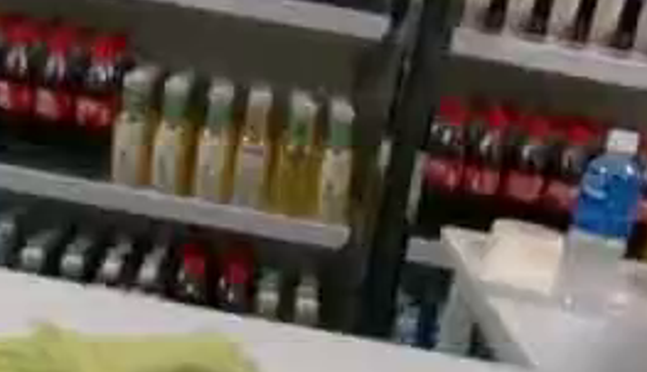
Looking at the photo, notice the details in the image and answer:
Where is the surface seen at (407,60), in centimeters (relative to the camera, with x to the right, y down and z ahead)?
(12.4, -18.9, 128.3)

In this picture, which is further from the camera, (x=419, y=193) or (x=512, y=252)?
(x=419, y=193)

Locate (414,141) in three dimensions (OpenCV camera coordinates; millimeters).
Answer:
(139, -67, 1306)

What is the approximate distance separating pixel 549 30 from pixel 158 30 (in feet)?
2.50

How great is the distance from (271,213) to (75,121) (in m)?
0.38

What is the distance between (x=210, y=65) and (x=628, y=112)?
2.774ft

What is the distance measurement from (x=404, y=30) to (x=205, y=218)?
45.2 centimetres

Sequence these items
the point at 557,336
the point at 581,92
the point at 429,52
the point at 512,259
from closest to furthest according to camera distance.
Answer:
the point at 557,336, the point at 512,259, the point at 429,52, the point at 581,92

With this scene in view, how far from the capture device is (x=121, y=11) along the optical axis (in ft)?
5.48

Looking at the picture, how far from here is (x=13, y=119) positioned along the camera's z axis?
1411mm

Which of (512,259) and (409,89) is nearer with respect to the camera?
(512,259)

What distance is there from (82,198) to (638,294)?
0.89m

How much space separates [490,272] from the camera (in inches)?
41.97

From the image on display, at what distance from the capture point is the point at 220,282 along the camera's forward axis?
146.6 cm

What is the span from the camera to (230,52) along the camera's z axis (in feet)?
5.60

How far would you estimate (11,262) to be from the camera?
1453 millimetres

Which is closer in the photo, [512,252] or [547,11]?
[512,252]

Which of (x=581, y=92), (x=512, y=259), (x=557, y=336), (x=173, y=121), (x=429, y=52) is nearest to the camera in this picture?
(x=557, y=336)

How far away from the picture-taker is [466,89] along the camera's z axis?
1.60 meters

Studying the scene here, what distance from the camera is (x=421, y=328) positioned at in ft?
4.90

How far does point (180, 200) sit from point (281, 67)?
0.45m

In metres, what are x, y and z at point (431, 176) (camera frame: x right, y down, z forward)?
(0.182, -0.014, 1.432)

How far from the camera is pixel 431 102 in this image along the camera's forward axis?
130.0 cm
